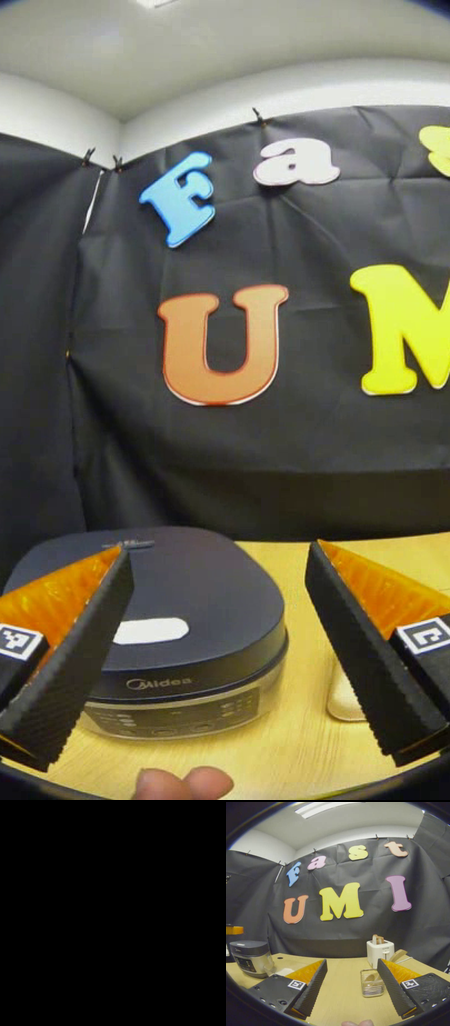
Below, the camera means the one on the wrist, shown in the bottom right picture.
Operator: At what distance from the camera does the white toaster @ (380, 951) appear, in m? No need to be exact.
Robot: 0.42 m
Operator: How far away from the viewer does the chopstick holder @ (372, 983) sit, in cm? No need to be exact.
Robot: 21 cm
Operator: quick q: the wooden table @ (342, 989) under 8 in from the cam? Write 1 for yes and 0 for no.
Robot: 0
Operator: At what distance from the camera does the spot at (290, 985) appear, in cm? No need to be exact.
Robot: 6 cm
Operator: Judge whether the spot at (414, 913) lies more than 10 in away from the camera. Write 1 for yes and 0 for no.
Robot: 1
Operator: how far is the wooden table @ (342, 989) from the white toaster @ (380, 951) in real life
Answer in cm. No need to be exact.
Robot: 26 cm
